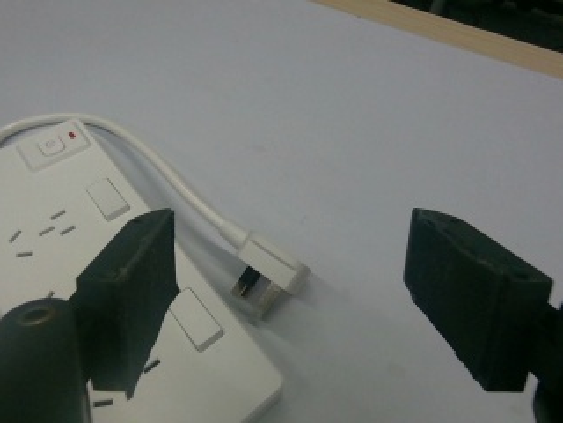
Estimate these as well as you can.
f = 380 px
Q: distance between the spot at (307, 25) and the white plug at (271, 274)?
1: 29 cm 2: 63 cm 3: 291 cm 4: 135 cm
1: 29 cm
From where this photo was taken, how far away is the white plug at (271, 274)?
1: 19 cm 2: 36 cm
1: 19 cm
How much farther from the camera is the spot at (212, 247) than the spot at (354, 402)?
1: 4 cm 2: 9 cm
1: 4 cm
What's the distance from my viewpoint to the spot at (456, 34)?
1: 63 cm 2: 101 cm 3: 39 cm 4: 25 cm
3: 39 cm
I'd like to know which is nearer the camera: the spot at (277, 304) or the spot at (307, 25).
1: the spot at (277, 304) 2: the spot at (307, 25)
1: the spot at (277, 304)
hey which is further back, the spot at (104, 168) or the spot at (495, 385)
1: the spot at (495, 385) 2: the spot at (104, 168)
2: the spot at (104, 168)
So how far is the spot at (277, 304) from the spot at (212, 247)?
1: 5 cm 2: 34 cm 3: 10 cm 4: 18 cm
1: 5 cm
